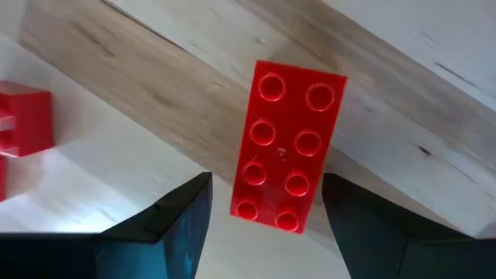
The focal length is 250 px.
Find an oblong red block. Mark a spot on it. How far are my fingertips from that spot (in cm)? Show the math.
Where the fingertips would meet: at (273, 185), depth ~ 11.0 cm
Oblong red block: at (288, 147), depth ~ 9.2 cm
Ahead = object depth - fingertip depth = 9.2 - 11.0 = -1.8 cm
Right of the fingertips ~ 0.4 cm
Down from the fingertips ~ -1.7 cm
Straight-line distance = sqrt(ahead**2 + right**2 + down**2) = sqrt((-1.8)**2 + 0.4**2 + (-1.7)**2) = 2.5 cm
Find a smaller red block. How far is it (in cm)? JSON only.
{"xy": [25, 122], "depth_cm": 12.4}
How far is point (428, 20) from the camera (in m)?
0.09
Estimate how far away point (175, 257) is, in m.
0.07
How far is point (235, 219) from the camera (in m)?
0.13
